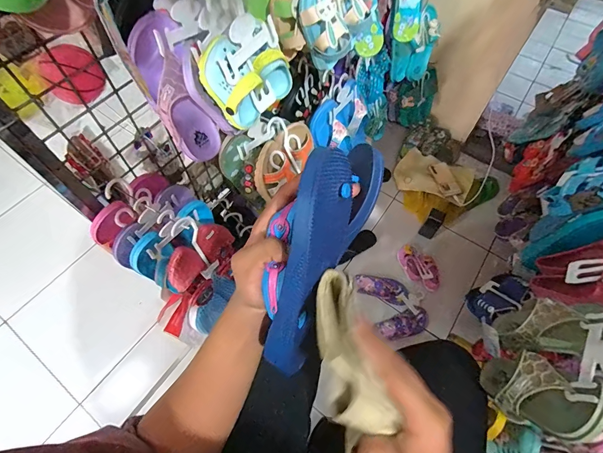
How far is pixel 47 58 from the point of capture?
0.429m

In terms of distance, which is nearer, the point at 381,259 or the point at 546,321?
the point at 546,321

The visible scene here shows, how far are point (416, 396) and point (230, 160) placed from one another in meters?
0.544

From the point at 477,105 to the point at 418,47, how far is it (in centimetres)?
40.7

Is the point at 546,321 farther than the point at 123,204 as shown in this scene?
No

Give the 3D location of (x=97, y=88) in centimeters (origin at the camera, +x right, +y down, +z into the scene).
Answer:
(-30.4, -20.4, 48.4)

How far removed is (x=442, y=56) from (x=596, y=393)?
3.789 ft

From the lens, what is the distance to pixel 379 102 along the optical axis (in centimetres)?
115.6

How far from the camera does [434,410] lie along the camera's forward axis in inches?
10.10

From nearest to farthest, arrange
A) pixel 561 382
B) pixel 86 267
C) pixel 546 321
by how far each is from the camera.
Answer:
1. pixel 561 382
2. pixel 546 321
3. pixel 86 267

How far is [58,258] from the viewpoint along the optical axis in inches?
61.15

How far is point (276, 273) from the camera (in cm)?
31.6

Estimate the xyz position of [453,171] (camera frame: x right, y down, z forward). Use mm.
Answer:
(587, -213, 1265)

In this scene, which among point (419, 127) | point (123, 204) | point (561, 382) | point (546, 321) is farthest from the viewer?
point (419, 127)

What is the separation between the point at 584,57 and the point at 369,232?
2.556 ft

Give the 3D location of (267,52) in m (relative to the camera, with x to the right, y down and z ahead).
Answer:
(-0.047, -0.242, 0.452)

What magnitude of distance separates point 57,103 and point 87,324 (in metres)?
1.158

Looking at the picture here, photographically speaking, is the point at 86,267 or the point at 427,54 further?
the point at 86,267

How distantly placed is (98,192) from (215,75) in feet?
1.108

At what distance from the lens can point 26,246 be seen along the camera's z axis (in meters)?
1.409

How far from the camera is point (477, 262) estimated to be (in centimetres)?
120.9

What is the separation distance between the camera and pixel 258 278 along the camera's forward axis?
0.308 meters

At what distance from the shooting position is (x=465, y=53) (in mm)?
1134
